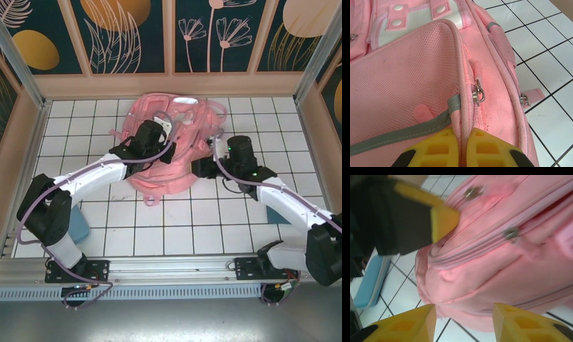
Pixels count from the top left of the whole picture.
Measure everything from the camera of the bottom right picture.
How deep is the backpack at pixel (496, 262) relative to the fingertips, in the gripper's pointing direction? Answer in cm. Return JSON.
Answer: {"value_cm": 2.6}
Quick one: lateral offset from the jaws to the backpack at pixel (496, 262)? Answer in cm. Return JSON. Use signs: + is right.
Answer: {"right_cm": 2.5}
